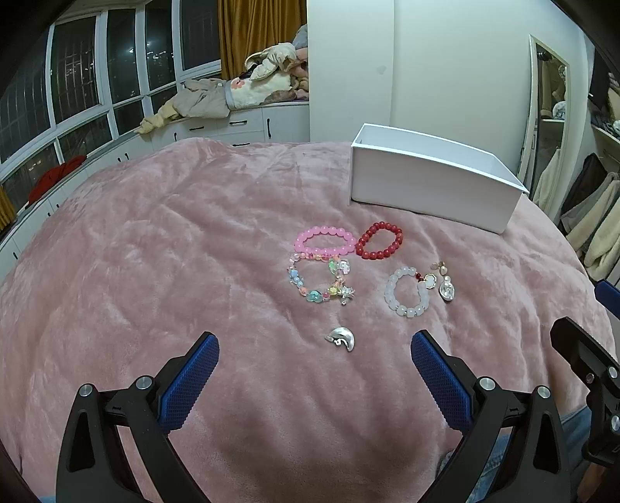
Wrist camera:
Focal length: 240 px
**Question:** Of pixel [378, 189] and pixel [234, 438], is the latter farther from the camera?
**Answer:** No.

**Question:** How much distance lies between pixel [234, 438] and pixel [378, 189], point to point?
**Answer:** 361 millimeters.

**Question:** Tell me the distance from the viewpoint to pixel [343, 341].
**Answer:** 212 millimeters.

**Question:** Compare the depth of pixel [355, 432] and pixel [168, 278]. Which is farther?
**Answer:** Pixel [168, 278].

